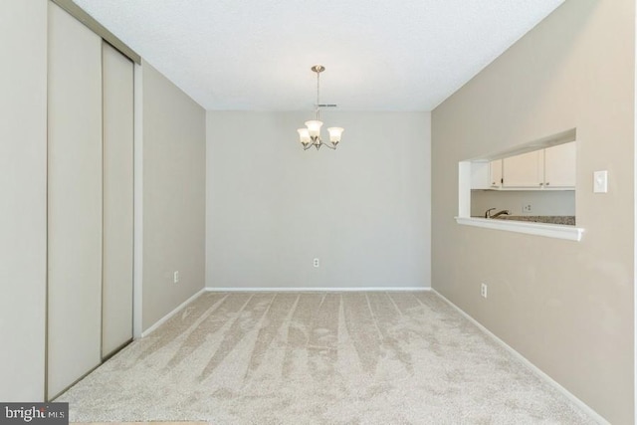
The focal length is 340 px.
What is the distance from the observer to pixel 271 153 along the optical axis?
4.74 meters

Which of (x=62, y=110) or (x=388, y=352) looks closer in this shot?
(x=62, y=110)

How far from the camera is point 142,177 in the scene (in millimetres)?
3055

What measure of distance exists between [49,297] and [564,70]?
3512mm

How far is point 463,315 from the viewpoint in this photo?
11.9 ft

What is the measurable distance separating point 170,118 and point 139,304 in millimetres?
1933

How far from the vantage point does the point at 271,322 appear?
3.45m

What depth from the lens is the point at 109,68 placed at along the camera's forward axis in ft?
8.84

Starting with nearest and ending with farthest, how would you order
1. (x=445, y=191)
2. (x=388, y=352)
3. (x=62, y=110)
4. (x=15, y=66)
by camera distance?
(x=15, y=66) < (x=62, y=110) < (x=388, y=352) < (x=445, y=191)

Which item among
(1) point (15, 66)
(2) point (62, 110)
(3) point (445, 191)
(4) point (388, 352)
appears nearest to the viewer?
(1) point (15, 66)

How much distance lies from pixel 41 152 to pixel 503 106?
3348mm

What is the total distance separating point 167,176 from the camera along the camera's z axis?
11.7 ft

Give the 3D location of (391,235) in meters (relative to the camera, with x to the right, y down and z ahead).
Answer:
(1.03, 0.32, 4.75)

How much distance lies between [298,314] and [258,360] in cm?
118

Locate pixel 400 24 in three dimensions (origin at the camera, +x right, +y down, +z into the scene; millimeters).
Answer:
(594, -1360, 2436)

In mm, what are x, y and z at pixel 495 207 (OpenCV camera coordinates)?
(2423, -68, 4621)

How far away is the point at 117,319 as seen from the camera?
278 centimetres

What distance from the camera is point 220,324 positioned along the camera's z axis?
338 centimetres

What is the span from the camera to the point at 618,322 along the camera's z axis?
175 cm

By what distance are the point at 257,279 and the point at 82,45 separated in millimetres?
3290

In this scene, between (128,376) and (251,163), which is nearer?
(128,376)

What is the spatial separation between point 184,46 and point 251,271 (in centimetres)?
295

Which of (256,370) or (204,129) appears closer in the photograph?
(256,370)
